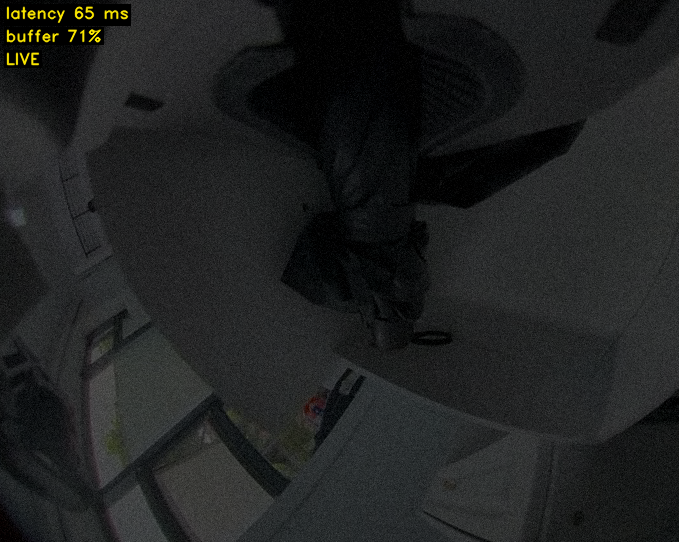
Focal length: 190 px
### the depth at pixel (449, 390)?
0.14 metres

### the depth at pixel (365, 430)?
0.84 metres

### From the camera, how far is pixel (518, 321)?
0.13 metres

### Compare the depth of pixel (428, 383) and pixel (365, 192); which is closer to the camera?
pixel (365, 192)

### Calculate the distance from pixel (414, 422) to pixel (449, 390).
0.97 metres

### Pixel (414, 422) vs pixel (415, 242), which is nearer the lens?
pixel (415, 242)

